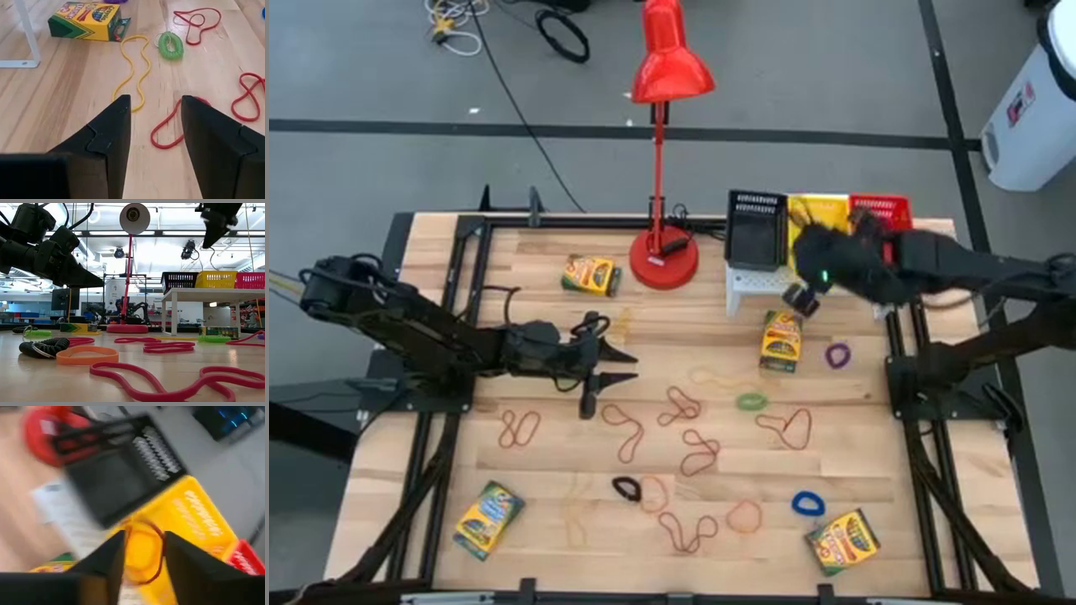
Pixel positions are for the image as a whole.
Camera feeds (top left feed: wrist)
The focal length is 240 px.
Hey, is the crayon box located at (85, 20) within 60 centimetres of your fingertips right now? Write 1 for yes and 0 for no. 1
